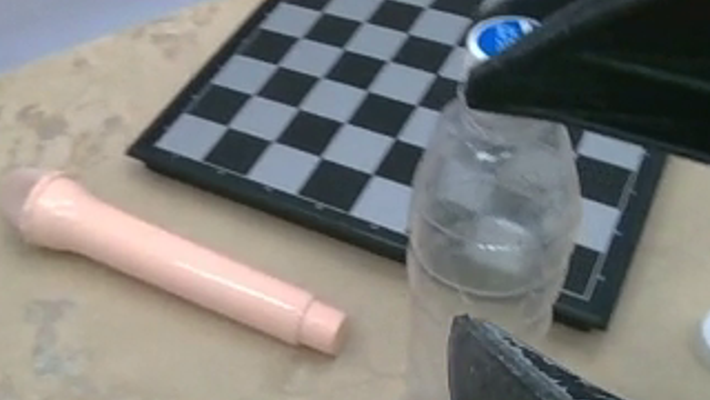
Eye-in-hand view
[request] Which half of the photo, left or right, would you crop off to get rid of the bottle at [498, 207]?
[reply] right
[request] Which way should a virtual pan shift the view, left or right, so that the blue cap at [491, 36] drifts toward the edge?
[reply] left
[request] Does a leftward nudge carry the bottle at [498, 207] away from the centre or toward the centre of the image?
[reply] toward the centre
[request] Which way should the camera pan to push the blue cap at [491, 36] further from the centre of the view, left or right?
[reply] left
